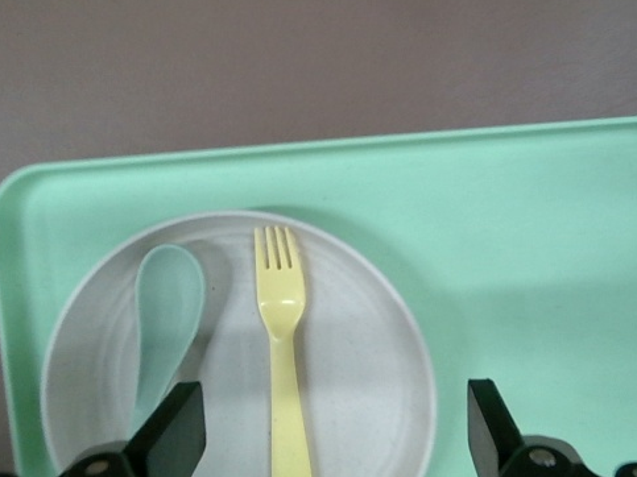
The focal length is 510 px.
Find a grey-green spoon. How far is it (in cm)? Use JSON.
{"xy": [165, 320], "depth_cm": 27.3}
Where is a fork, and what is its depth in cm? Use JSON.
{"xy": [282, 366], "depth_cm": 27.1}
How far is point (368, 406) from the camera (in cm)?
27.6
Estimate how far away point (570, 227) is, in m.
0.270
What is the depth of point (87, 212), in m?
0.279
